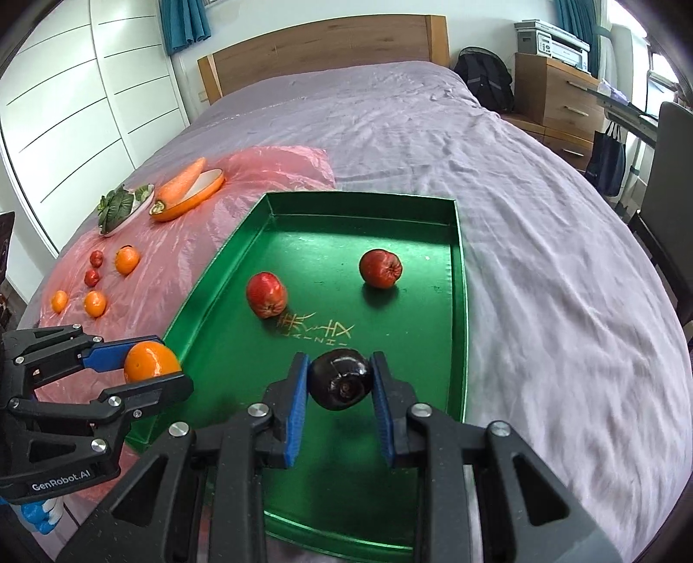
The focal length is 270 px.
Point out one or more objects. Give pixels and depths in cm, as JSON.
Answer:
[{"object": "dark fruit", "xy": [340, 379], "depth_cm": 10.5}]

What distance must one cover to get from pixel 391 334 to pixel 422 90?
109.4 cm

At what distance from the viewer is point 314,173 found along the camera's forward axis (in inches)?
14.12

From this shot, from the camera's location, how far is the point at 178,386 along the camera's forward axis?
0.379 ft

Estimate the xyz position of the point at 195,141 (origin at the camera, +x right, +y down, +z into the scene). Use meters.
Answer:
(-0.540, -0.565, 0.790)

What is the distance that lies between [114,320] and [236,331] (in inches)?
7.64

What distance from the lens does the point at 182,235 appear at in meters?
0.325

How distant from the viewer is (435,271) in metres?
0.227

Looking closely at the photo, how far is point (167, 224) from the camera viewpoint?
390mm

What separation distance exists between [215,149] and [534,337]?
0.809 metres

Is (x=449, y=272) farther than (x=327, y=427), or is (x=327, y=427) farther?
(x=449, y=272)

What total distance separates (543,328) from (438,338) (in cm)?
8.8

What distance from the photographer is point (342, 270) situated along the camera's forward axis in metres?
0.243

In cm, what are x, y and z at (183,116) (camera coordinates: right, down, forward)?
(-115.2, -129.4, 142.3)

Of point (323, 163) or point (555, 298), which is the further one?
point (323, 163)

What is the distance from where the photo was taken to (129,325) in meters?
0.229

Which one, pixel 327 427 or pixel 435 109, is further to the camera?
pixel 435 109

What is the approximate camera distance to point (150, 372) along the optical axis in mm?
112
